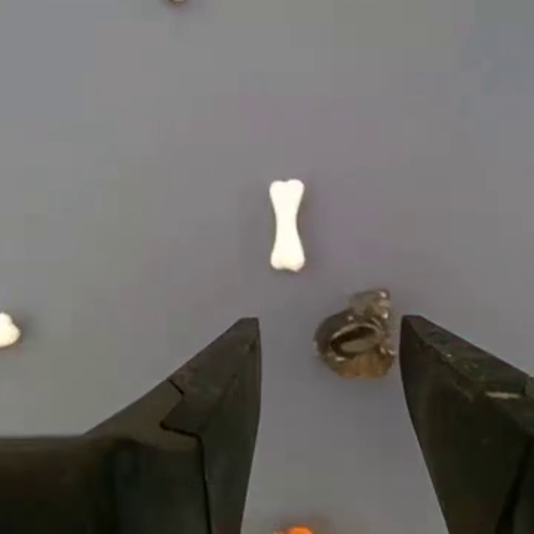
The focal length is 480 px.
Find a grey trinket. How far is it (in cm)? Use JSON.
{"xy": [355, 334], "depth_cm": 12.3}
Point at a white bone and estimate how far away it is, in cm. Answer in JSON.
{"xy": [285, 223], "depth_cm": 13.2}
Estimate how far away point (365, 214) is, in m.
0.135
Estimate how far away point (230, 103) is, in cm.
13.9
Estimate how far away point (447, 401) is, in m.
0.081
